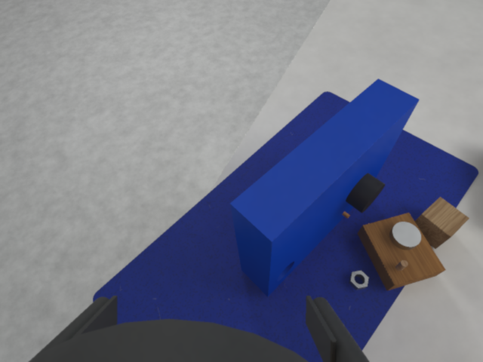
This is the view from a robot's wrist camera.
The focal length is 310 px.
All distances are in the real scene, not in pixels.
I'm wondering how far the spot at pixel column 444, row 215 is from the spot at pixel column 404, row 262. around 8.8 centimeters
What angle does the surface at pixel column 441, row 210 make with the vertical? around 90°
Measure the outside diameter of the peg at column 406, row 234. around 3.2 centimeters
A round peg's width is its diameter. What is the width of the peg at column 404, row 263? around 0.7 centimeters
